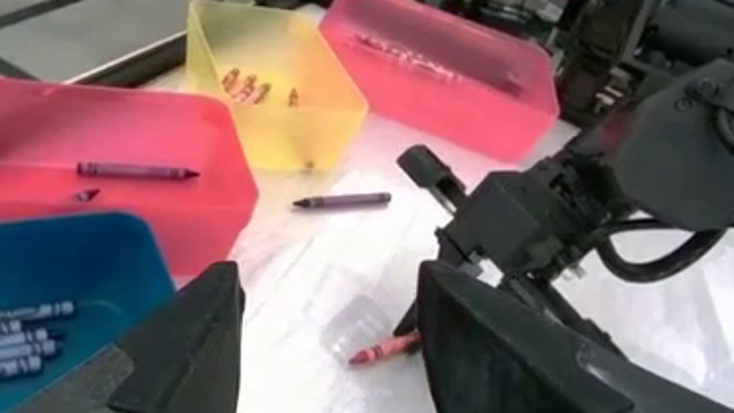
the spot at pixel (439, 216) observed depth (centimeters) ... 57
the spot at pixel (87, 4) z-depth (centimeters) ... 181
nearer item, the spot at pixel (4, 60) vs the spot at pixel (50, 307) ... spot at pixel (50, 307)
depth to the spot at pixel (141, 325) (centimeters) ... 8
